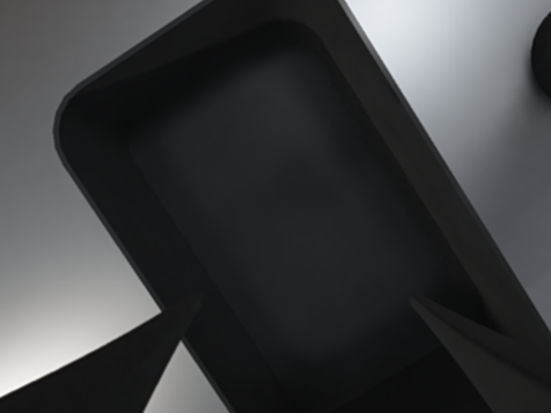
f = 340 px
Q: the 3d offset from hand to the bin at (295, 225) in hand frame
A: Left 0.1 inches, then up 0.5 inches, then forward 4.9 inches.
Q: Quick check: fingertips to the spot at (276, 341), along the approach axis, how far?
A. 5.1 inches
B. 3.0 inches
A: A
Q: so is the spot at (158, 118) left of the tool tip or what
A. Yes
B. No
A: A
Q: Figure out whether the spot at (419, 49) lies left or right of the hand.
A. right
B. left
A: A
Q: fingertips to the spot at (419, 49), forward component along the approach axis only?
A. 4.7 inches
B. 16.7 inches
C. 8.9 inches
A: A
Q: Range to the spot at (158, 118)?
A. 10.5 inches
B. 33.2 inches
C. 22.7 inches
D. 15.5 inches
A: A
Q: Does the end effector have to travel left to line up with the spot at (276, 341)?
A. No
B. Yes
A: B
Q: need the TCP aimed at the spot at (276, 341), camera frame up or down?
A. down
B. up
A: A
